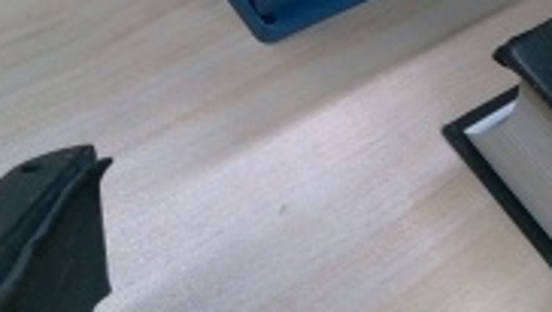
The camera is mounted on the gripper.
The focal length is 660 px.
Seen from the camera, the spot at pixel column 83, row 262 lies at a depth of 9 cm.
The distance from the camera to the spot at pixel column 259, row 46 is 17 cm.
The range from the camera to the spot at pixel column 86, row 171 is 9 cm.
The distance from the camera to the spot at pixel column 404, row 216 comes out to 15 cm.
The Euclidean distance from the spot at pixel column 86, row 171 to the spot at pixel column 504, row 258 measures 10 cm.
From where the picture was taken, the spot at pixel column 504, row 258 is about 15 cm away.
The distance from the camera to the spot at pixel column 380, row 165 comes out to 16 cm.
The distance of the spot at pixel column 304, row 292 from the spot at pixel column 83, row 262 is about 6 cm.
